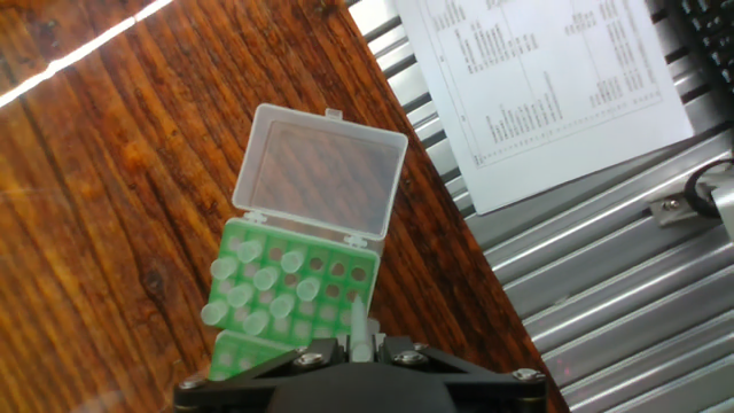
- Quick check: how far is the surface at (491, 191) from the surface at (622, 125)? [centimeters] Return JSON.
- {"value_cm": 13.6}
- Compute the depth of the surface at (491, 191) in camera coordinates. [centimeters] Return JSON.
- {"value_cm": 51.1}
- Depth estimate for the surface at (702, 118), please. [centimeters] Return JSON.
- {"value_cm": 48.9}
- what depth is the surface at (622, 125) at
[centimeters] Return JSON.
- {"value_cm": 49.4}
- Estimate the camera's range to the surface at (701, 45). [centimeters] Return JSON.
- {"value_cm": 47.6}
